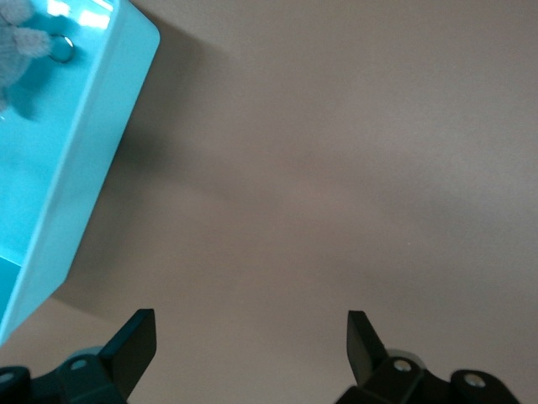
Would pulling the small grey plush toy at (x=23, y=45) to the right bring it closer to the centre of the photo?
A. no
B. yes
B. yes
Going by the picture, should the blue container at (x=62, y=126) be shifted right or left to make it more off-centre?
A. left
B. right
A. left
Is less or more of the small grey plush toy at (x=23, y=45) found on the photo's left half than on its right half?
A. more
B. less
A. more
